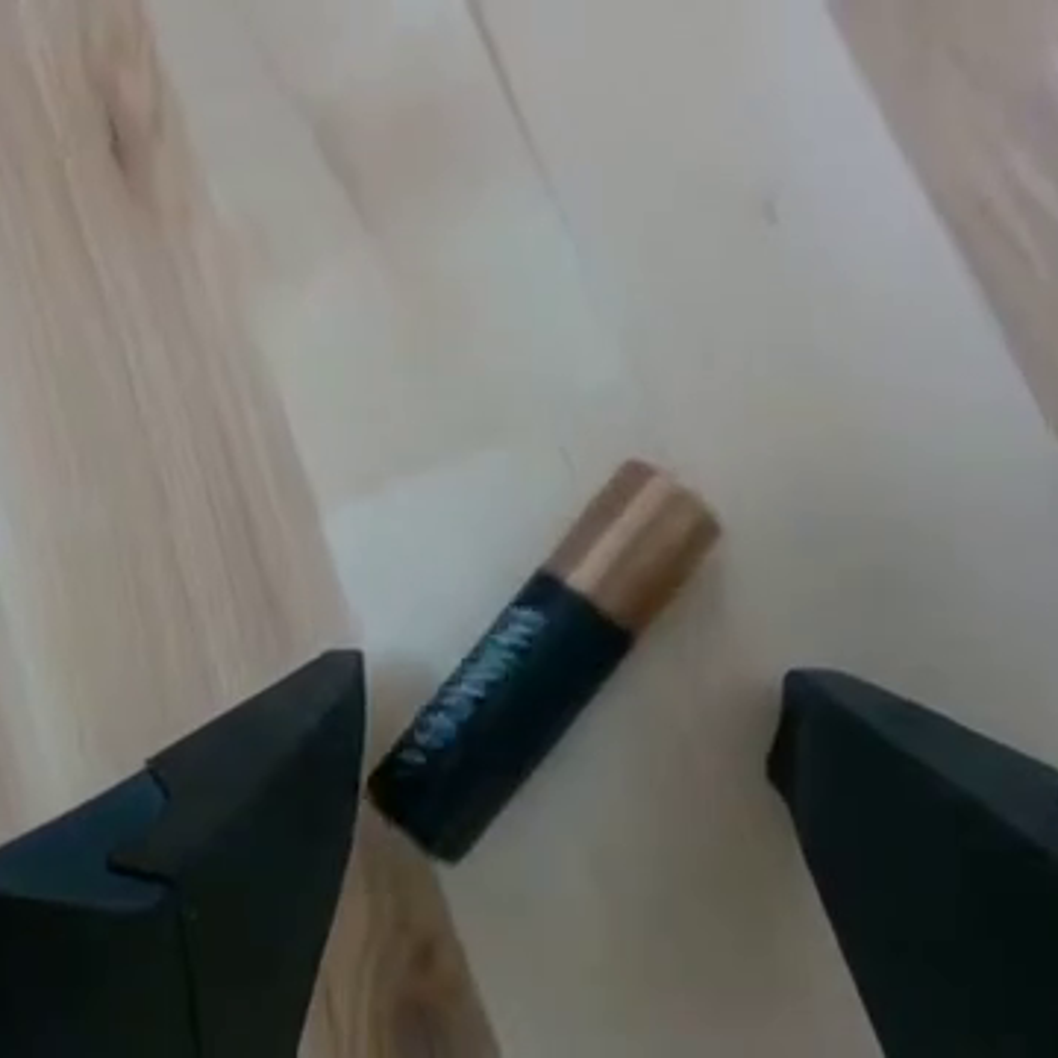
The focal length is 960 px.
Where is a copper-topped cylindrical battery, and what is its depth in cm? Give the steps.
Position in the image: (501, 709)
Edge pixels: (405, 829), (682, 486)
Size in pixels = √((682 − 405)² + (829 − 486)²) = 441 px
Real size ≈ 4.7 cm
Depth = focal length × real size ÷ size in pixels = 960 × 4.7 ÷ 441 = 10.2 cm
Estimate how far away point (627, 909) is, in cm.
10.4
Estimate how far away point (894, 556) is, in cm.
10.8
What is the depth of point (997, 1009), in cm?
6.8
